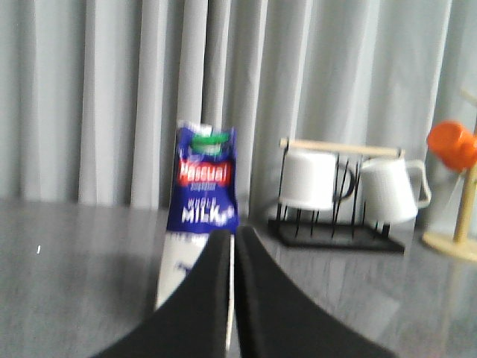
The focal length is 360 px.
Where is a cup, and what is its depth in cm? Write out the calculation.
Pixel: (391, 204)
Edges: (391, 159), (400, 221)
Span in pixels = sqrt((400 - 391)**2 + (221 - 159)**2) = 63 px
Actual span ~ 10.8 cm
Distance = focal length * actual span / span in pixels = 360 * 10.8 / 63 = 61.7 cm
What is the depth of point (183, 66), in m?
0.749
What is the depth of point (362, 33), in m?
0.758
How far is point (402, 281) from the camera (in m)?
0.548
